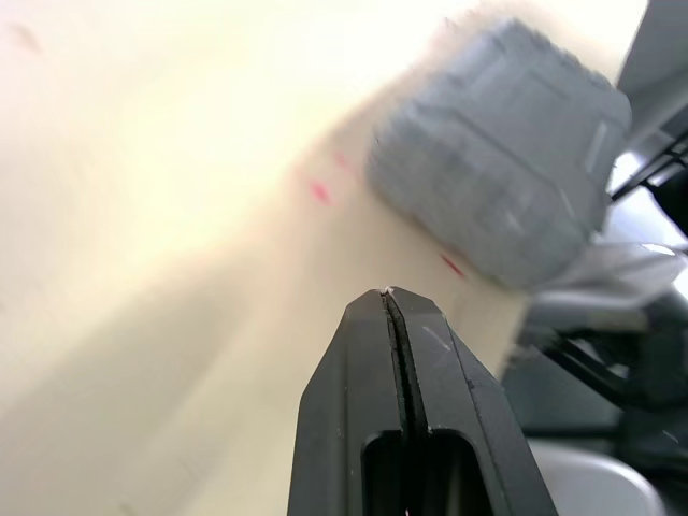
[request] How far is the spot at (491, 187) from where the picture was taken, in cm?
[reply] I'd estimate 19.3 centimetres.
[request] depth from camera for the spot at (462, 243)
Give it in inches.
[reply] 8.1 inches or so.
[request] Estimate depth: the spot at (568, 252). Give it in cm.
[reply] About 19.6 centimetres.
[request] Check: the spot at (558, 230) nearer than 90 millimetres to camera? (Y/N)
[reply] N
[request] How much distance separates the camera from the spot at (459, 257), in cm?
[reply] I'd estimate 21.3 centimetres.
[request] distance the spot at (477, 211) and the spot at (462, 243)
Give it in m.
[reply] Straight line: 0.017 metres.
